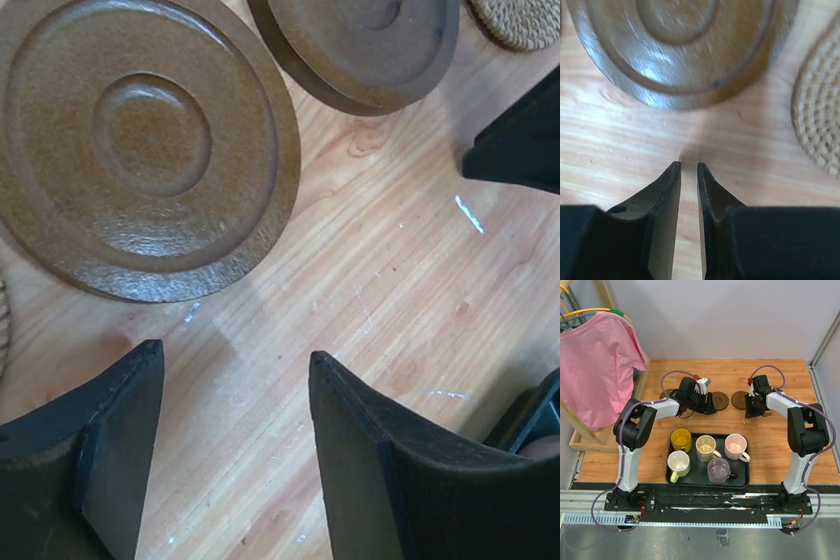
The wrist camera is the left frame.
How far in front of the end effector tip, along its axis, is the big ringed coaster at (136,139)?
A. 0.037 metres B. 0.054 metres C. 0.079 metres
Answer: B
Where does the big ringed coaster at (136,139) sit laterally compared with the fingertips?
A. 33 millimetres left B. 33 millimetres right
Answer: A
